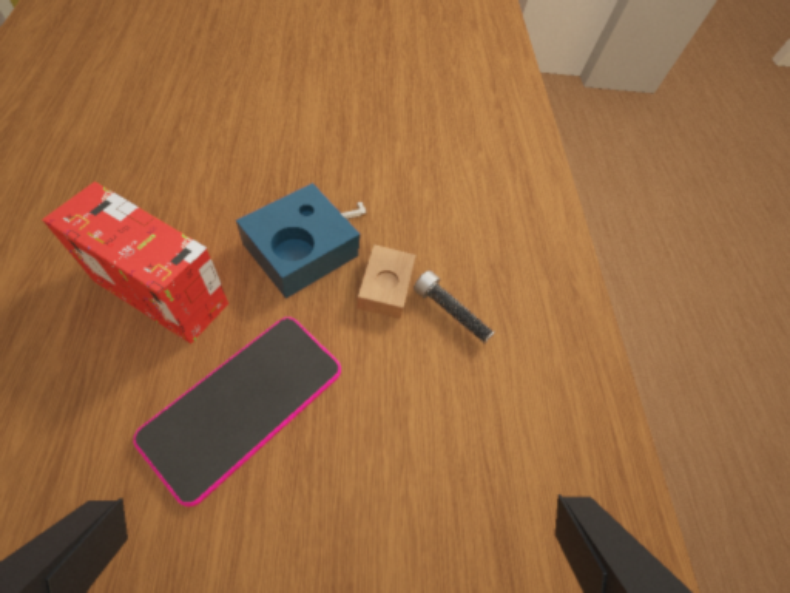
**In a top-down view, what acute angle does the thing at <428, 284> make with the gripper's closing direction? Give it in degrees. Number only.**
44

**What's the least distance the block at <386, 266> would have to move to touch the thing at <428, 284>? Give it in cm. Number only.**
0.5

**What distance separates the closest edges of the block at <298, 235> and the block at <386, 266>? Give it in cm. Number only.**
1.3

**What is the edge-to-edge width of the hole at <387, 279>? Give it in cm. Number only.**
2.1

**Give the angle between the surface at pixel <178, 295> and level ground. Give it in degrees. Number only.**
90

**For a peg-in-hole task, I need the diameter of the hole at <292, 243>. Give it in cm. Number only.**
3.8

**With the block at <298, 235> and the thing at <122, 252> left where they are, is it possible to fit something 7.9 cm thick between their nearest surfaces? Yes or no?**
No

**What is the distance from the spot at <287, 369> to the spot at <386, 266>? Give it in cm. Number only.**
12.9

